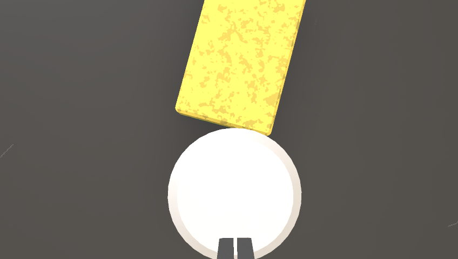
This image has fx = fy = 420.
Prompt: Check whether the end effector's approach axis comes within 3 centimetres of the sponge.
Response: yes

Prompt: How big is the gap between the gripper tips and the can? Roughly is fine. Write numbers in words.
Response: four centimetres

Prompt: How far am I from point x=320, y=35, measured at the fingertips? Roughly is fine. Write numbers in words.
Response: twenty-two centimetres

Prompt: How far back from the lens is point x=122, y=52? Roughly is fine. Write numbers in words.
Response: thirty centimetres

